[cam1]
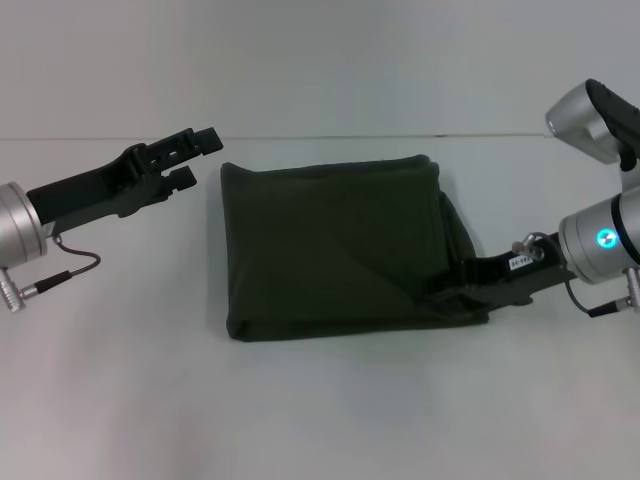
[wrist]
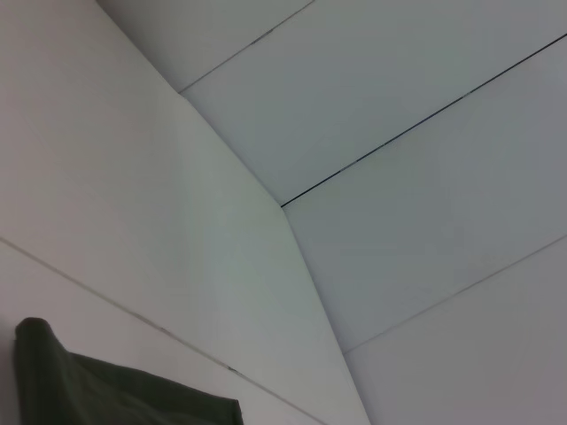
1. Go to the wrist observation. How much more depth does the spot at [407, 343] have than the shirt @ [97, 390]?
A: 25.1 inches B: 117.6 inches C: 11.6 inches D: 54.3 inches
A
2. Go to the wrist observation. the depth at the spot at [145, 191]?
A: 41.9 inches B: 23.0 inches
B
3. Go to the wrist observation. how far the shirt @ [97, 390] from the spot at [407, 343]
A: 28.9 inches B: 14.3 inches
A
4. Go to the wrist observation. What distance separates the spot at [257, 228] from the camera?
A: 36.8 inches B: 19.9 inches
A
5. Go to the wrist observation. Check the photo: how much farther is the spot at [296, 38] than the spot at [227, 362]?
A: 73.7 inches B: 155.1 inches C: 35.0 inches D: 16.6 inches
D
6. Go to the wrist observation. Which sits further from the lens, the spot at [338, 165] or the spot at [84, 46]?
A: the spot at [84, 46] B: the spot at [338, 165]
B
